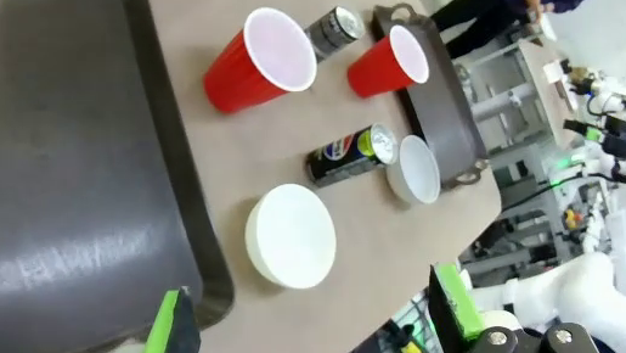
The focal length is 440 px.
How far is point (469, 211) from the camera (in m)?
0.870
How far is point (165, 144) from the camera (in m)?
0.434
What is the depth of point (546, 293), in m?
0.746
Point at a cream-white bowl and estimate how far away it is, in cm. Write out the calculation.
Position in the image: (291, 236)
Opposite edges: (290, 184), (290, 289)
Span in pixels = 289 − 184 = 105 px
Actual span ≈ 11.3 cm
Distance = focal length × actual span / span in pixels = 440 × 11.3 / 105 = 47.4 cm
